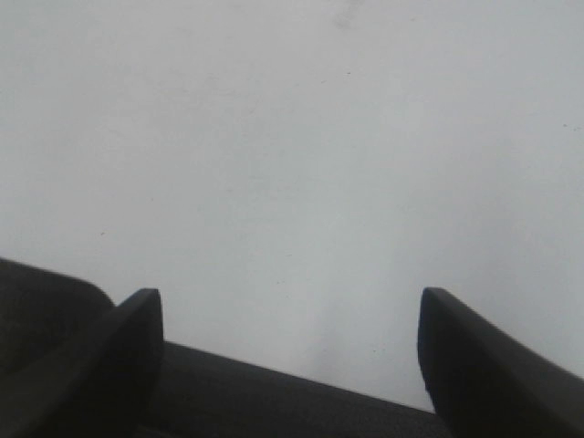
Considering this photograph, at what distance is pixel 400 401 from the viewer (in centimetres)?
31.2

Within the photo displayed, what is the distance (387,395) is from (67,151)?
299 mm

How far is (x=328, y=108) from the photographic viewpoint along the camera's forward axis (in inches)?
15.12

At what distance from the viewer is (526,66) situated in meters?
0.411

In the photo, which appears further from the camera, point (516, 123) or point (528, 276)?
point (516, 123)

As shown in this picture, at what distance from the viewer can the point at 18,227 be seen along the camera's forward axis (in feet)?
1.114

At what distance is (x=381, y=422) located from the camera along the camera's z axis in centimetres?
29.7

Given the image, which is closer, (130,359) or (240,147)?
(130,359)

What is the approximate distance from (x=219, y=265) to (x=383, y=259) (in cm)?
12.3

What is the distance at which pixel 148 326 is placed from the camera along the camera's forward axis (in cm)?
10.3

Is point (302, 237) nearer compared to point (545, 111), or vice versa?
point (302, 237)

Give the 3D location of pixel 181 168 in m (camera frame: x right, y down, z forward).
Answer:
(-0.088, -0.026, 0.360)

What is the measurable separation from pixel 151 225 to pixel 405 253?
0.194 meters

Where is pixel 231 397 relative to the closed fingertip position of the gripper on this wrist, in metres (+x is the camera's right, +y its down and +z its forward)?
(-0.039, 0.095, 0.175)

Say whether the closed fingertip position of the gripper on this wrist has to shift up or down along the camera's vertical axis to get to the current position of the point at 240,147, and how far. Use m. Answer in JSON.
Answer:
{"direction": "up", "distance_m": 0.075}

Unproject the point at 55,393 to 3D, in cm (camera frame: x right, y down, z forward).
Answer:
(-3.5, 2.9, 6.9)

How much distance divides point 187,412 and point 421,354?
0.718 feet

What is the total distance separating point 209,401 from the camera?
29.3 cm

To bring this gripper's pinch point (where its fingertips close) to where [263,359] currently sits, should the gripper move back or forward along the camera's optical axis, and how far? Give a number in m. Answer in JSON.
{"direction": "forward", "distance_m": 0.197}

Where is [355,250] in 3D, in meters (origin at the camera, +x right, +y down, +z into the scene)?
(0.048, 0.037, 0.346)

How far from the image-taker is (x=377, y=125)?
382 mm

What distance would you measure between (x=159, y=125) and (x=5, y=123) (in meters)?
0.119

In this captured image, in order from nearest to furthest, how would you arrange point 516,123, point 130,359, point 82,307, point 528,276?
point 130,359, point 82,307, point 528,276, point 516,123

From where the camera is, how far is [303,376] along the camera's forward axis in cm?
31.6

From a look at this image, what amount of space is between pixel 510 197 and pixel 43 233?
36.1cm

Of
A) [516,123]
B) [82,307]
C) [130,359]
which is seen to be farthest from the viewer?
[516,123]

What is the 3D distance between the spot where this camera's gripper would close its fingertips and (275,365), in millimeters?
214
